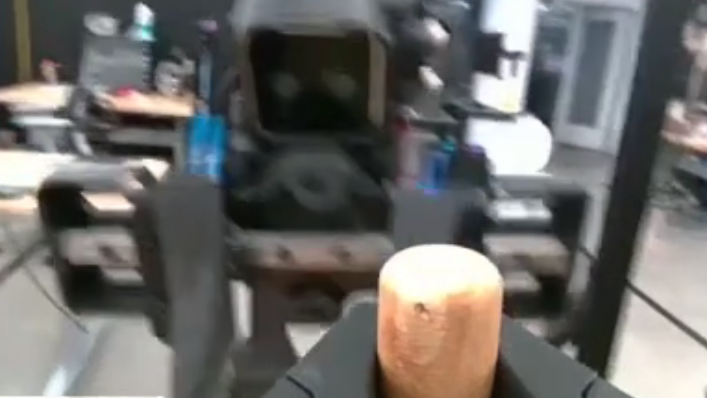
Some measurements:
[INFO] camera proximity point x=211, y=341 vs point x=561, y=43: point x=211, y=341
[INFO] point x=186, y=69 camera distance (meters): 4.72
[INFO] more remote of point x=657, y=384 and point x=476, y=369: point x=657, y=384
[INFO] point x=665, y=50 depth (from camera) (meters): 0.57
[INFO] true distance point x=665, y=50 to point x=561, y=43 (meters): 4.64
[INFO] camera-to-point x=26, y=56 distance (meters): 4.51
